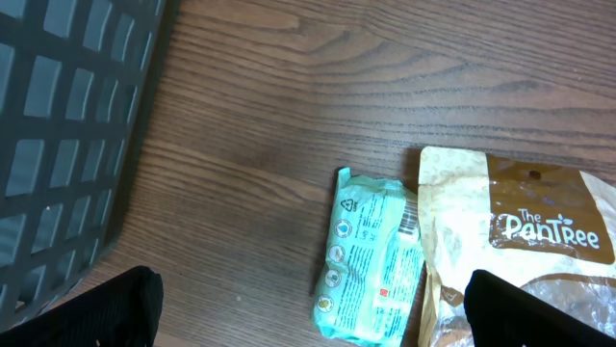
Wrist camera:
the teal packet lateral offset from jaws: 4.4 centimeters to the right
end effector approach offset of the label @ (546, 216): 9.4 centimeters
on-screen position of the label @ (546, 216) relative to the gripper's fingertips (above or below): above
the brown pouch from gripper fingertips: 16.9 centimeters
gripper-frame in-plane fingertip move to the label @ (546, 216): 15.0 centimeters to the right, then 3.8 centimeters down
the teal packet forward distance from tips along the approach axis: 9.9 centimeters
